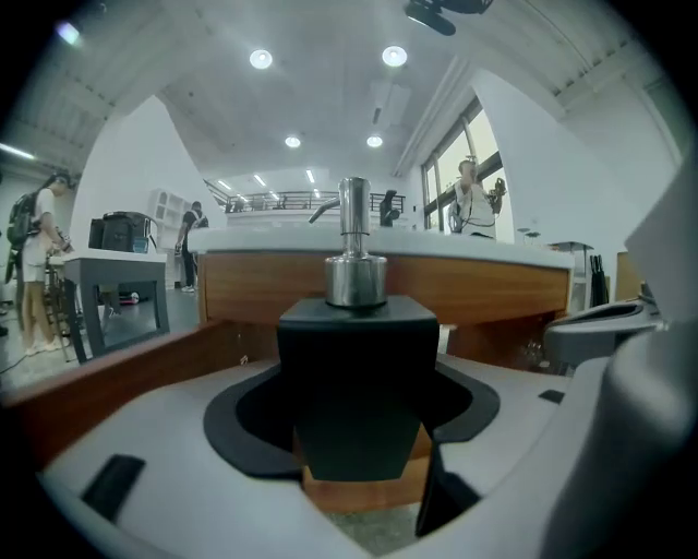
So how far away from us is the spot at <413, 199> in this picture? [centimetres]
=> 555.8
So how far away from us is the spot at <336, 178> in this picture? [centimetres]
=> 628.7
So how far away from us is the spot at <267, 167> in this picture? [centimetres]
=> 572.4
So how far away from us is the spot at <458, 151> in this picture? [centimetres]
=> 323.0
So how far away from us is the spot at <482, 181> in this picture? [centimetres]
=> 265.5
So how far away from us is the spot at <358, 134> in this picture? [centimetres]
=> 469.2
